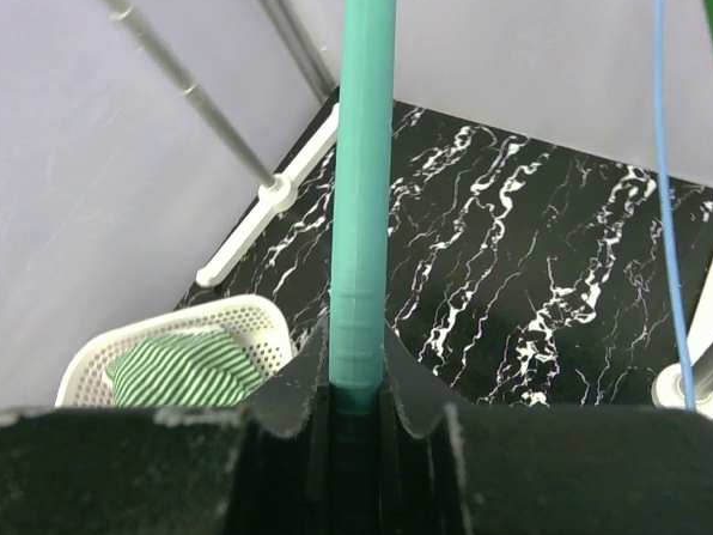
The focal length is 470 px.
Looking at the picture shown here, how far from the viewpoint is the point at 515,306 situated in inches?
22.04

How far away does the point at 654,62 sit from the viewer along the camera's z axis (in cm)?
44.3

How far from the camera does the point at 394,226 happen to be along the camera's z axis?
667 millimetres

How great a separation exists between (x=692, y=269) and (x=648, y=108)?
7.21 inches

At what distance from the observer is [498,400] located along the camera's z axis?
1.714 ft

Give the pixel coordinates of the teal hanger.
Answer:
(366, 153)

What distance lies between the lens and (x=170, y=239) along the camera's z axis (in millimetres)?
727

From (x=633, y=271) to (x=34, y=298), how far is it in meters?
0.737

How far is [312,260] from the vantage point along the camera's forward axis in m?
0.693

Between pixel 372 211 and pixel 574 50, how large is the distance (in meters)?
0.507

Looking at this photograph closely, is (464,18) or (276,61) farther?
(276,61)

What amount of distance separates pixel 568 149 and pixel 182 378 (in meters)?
0.572

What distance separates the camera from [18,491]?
3.1 cm

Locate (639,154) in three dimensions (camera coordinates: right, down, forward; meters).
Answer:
(0.346, -0.137, 0.564)

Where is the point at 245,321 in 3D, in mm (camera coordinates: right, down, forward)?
(-150, 73, 637)

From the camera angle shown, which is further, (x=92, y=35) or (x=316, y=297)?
(x=316, y=297)

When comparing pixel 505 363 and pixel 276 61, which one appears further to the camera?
pixel 276 61

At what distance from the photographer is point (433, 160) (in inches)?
27.25
